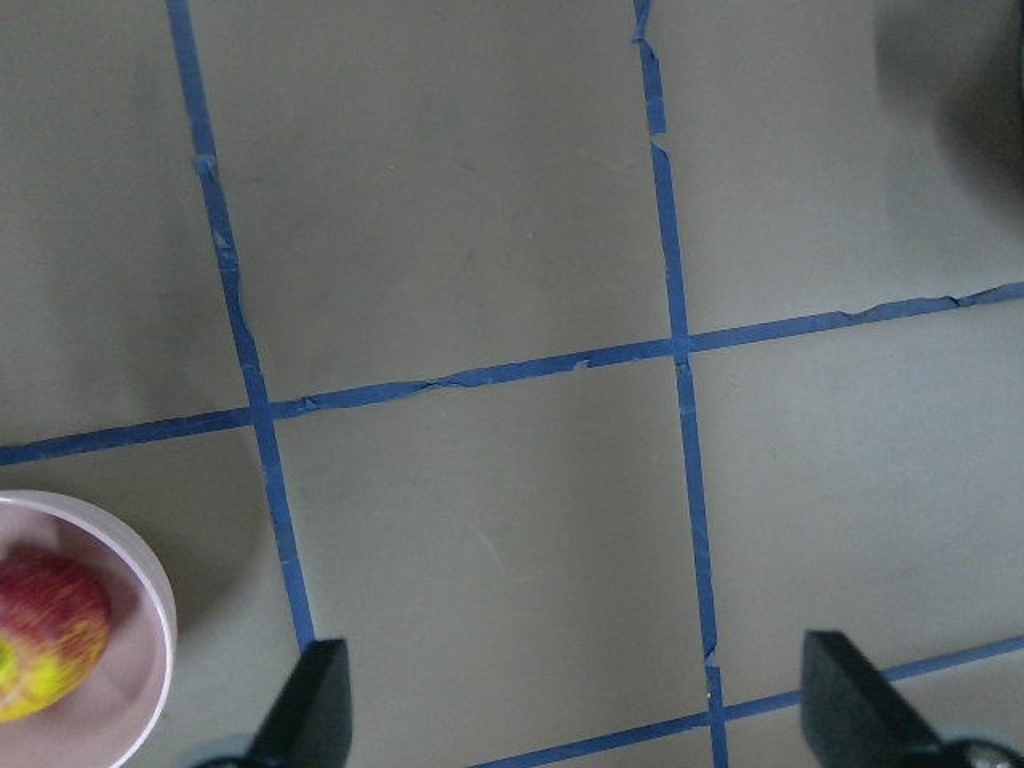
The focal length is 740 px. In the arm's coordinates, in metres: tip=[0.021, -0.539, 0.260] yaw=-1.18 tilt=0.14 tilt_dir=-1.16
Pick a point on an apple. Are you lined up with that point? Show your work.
Apple: pixel (55, 607)
Where the gripper would land: (473, 448)
Offset right in the picture ≈ -0.204 m
Offset up in the picture ≈ -0.062 m
Picture right, in the arm's axes = (cos(yaw), sin(yaw)) = (cos(-1.18), sin(-1.18)) = (0.381, -0.925)
Picture up, in the arm's axes = (-sin(yaw), cos(yaw)) = (0.925, 0.381)
Move = offset right × picture right + offset up × picture up = -0.204 × (0.381, -0.925) + (-0.062) × (0.925, 0.381) = (-0.135, 0.165) m
New position = tip + move = (0.021, -0.539) + (-0.135, 0.165) = (-0.114, -0.374) m
Length of the move = √((-0.135)² + 0.165²) = 0.213 m
Lined up (within 0.02 m)? 0.213 ≥ 0.02, so no
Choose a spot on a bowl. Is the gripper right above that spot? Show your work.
Bowl: pixel (98, 727)
Where the gripper would land: (473, 448)
Offset right in the picture ≈ -0.197 m
Offset up in the picture ≈ -0.135 m
Picture right, in the arm's axes = (cos(yaw), sin(yaw)) = (cos(-1.18), sin(-1.18)) = (0.381, -0.925)
Picture up, in the arm's axes = (-sin(yaw), cos(yaw)) = (0.925, 0.381)
Move = offset right × picture right + offset up × picture up = -0.197 × (0.381, -0.925) + (-0.135) × (0.925, 0.381) = (-0.200, 0.131) m
New position = tip + move = (0.021, -0.539) + (-0.200, 0.131) = (-0.179, -0.408) m
Length of the move = √((-0.200)² + 0.131²) = 0.239 m
Lined up (within 0.02 m)? 0.239 ≥ 0.02, so no
